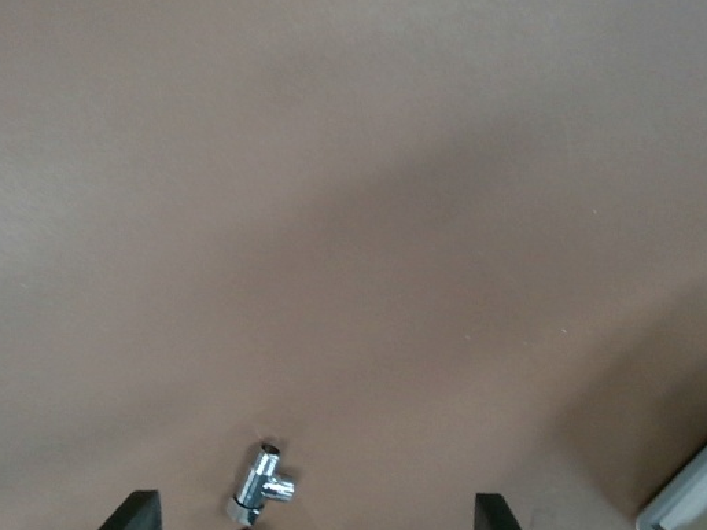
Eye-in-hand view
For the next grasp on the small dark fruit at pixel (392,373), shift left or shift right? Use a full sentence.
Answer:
The camera can't see the small dark fruit from here.
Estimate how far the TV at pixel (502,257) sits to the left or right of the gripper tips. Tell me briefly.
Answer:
The camera can't see the TV from here.
Compute the depth of the chrome fitting in camera coordinates. Tell me briefly.
Answer:
The camera is 38.7 centimetres from the chrome fitting.
